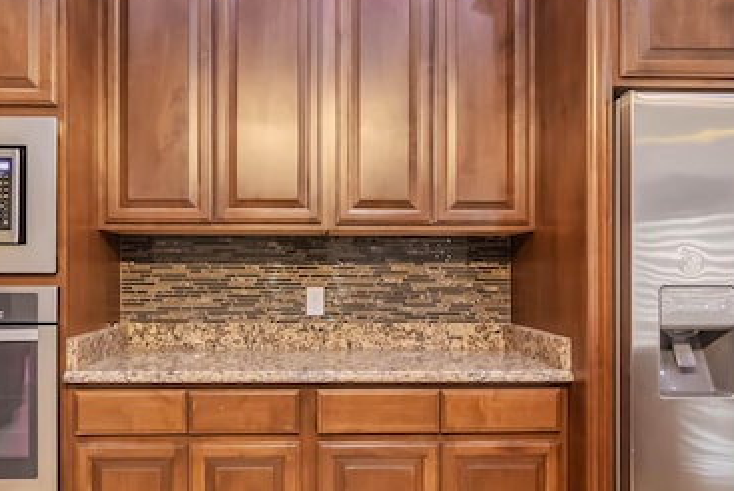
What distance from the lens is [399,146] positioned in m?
2.76

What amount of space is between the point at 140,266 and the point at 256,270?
47 cm

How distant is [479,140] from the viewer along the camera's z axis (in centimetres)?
277

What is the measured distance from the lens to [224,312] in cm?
303

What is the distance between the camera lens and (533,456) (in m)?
2.40

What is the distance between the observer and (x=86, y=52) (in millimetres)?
2548

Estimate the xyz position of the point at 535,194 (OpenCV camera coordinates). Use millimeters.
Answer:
(617, -185, 2757)

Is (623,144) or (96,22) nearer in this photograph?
(623,144)

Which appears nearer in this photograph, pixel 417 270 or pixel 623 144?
pixel 623 144

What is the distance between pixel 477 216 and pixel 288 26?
98 centimetres

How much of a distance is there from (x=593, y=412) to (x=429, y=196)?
38.1 inches

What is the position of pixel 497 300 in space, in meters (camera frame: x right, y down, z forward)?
(0.54, 0.23, 3.09)

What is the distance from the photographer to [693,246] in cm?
218

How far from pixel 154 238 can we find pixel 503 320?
1.48m

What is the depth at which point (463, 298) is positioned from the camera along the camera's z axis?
3.09 metres

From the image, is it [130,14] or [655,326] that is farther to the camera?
[130,14]

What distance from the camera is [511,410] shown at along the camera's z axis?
2.41 metres

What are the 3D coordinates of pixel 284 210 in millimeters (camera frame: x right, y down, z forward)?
(-308, -127, 2738)

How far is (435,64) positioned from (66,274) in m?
1.49

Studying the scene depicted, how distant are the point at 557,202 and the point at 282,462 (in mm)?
1252

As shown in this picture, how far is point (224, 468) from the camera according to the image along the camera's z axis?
235 centimetres
